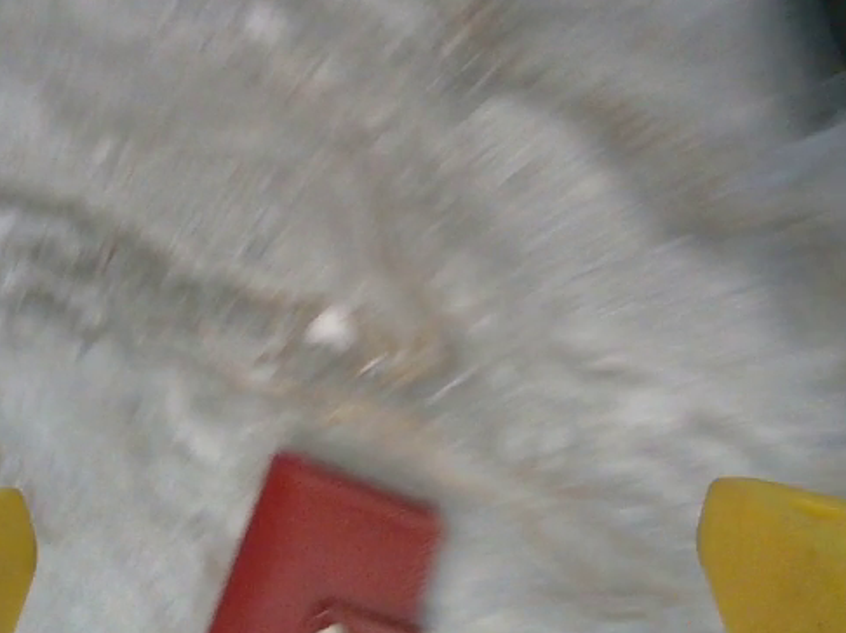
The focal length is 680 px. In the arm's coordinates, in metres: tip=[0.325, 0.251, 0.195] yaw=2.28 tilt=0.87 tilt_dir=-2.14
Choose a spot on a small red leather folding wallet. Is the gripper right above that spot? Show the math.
Small red leather folding wallet: at (335, 559)
Going straight down, the gripper lands at: (529, 522)
Error right in the image ≈ -0.075 m
Error up in the image ≈ -0.011 m
Image right, in the arm's axes = (cos(yaw), sin(yaw)) = (cos(2.28), sin(2.28)) = (-0.651, 0.759)
Image up, in the arm's axes = (-sin(yaw), cos(yaw)) = (-0.759, -0.651)
Move = error right × image right + error up × image up = -0.075 × (-0.651, 0.759) + (-0.011) × (-0.759, -0.651) = (0.057, -0.050) m
Target = tip + move = (0.325, 0.251) + (0.057, -0.050) = (0.382, 0.201) m
Distance to move = √(0.057² + (-0.050)²) = 0.076 m
Lined up (within 0.02 m)? 0.076 ≥ 0.02, so no
